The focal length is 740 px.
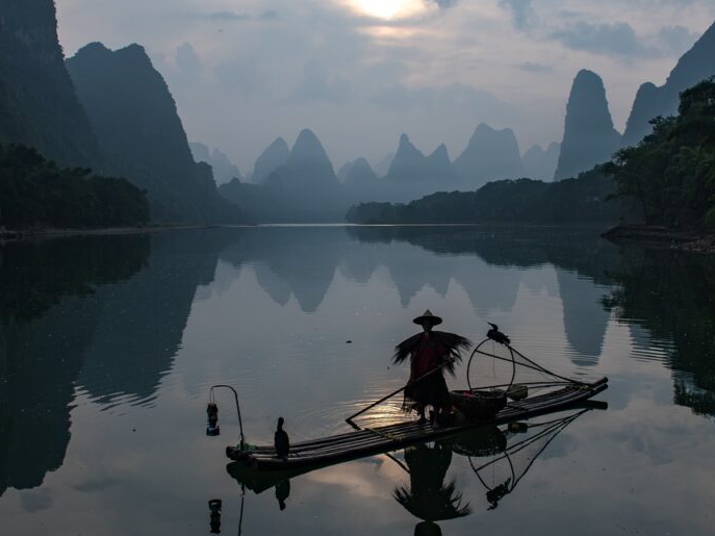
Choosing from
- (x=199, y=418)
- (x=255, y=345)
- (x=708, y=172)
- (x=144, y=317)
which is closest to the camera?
(x=199, y=418)

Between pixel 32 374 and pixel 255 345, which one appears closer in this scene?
pixel 32 374

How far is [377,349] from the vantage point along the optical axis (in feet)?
69.1

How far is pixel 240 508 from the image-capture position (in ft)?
33.2

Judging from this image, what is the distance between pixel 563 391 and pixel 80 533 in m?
9.97

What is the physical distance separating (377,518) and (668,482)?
14.7 feet

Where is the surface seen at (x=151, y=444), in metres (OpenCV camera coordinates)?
(-3.55, 3.06, 12.78)

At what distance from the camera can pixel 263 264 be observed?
5479 centimetres

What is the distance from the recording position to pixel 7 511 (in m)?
10.1

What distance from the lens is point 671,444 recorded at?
41.2ft

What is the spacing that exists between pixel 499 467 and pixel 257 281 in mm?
31213

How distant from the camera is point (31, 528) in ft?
31.5

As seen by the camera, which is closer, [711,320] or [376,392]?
[376,392]

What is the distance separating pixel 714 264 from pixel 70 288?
37.6 m

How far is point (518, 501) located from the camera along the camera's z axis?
33.8 ft

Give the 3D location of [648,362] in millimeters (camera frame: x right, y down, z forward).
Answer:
(7536, 2449, 18917)

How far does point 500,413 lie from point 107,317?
1696 cm

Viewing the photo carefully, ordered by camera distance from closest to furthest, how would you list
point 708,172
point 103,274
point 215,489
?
point 215,489 < point 103,274 < point 708,172

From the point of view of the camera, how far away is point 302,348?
2125 cm

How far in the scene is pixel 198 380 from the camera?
17399 millimetres

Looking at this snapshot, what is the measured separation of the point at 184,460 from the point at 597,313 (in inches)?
754

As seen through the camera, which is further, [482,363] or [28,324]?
[28,324]

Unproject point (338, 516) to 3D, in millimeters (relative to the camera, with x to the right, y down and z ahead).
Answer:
(-246, 3307, 9792)
